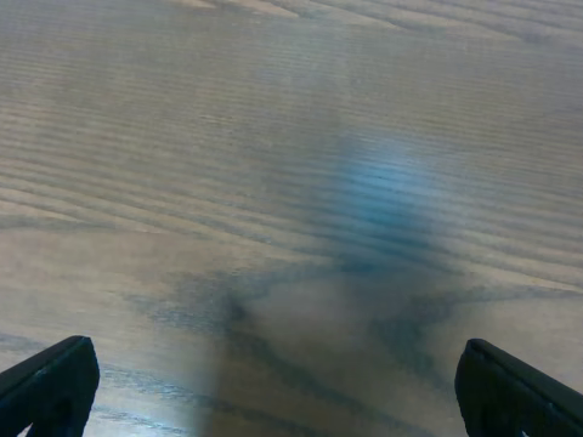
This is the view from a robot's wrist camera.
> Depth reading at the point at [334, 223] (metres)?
0.213 m
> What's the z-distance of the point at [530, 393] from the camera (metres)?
0.071 m
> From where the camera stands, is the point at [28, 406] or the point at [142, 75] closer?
the point at [28, 406]
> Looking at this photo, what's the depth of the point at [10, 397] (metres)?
0.064 m
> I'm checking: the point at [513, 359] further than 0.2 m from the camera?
no
